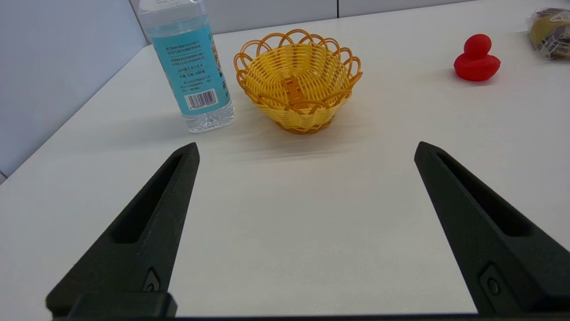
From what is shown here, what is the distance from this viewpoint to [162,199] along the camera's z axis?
0.09 metres

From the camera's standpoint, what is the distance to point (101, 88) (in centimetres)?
46.3

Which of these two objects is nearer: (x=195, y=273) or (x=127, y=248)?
(x=127, y=248)

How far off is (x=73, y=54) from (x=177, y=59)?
265 mm

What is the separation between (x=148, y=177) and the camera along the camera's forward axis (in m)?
0.28

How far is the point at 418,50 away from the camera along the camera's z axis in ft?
1.38

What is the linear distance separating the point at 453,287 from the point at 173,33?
0.29m

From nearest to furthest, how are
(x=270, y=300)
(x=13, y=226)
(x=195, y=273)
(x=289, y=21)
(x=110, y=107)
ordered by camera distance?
1. (x=270, y=300)
2. (x=195, y=273)
3. (x=13, y=226)
4. (x=110, y=107)
5. (x=289, y=21)

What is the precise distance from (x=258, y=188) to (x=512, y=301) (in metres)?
0.20

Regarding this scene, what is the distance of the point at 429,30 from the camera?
18.67 inches

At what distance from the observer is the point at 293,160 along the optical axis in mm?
271

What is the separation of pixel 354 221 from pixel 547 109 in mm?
237

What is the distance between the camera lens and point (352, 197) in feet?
0.75

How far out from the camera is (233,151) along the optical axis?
0.29 meters

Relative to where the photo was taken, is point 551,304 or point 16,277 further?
point 16,277

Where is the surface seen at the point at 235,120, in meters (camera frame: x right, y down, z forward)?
(-0.063, -0.052, 0.337)

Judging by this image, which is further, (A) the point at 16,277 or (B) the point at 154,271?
(A) the point at 16,277

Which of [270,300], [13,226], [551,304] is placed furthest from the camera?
[13,226]

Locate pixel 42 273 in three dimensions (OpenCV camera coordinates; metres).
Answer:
(-0.184, 0.081, 0.211)

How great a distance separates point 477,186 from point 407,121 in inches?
8.64

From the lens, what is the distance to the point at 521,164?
0.759 ft

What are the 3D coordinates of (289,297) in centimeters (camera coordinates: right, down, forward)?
(0.0, 8.1, 17.5)

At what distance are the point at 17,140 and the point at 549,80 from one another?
0.60m
